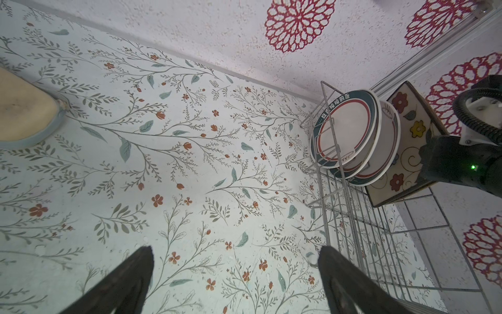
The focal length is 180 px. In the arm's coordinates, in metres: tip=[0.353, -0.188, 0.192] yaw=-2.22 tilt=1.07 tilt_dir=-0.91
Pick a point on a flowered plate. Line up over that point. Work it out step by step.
Flowered plate: at (358, 162)
Where the gripper would land: (174, 265)
Offset right in the picture ≈ 0.325 m
Offset up in the picture ≈ 0.172 m
Picture right, in the arm's axes = (cos(yaw), sin(yaw)) = (cos(-2.22), sin(-2.22)) = (-0.605, -0.797)
Picture up, in the arm's axes = (-sin(yaw), cos(yaw)) = (0.797, -0.605)
Move = offset right * picture right + offset up * picture up = 0.325 * (-0.605, -0.797) + 0.172 * (0.797, -0.605) = (-0.060, -0.363) m
Target = tip + move = (0.353, -0.188) + (-0.060, -0.363) = (0.293, -0.551) m
Distance to move = sqrt((-0.060)^2 + (-0.363)^2) = 0.368 m
Lined up to begin with (within 0.02 m)? 0.368 >= 0.02, so no
